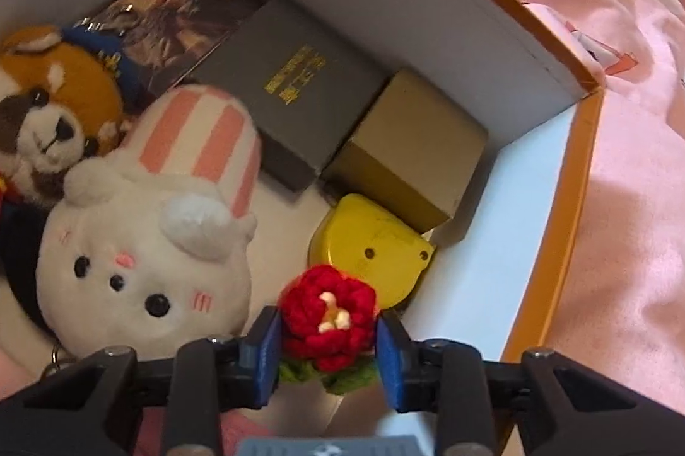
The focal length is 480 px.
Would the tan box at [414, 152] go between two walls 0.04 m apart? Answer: No
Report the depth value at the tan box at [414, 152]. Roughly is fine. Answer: 0.21 m
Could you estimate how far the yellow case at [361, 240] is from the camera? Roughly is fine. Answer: 0.22 m
